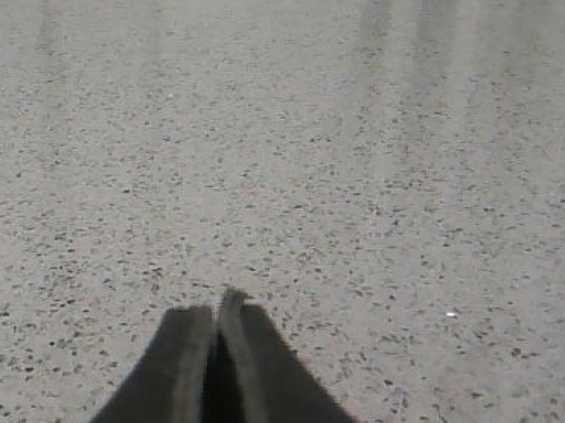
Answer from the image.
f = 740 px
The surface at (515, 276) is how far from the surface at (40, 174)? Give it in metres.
0.19 m
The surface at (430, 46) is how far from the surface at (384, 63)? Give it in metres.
0.04 m
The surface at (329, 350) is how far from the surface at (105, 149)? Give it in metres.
0.15 m
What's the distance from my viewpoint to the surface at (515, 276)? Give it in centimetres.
25 cm
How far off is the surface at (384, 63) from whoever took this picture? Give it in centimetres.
42 cm
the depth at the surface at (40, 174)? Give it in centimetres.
30 cm
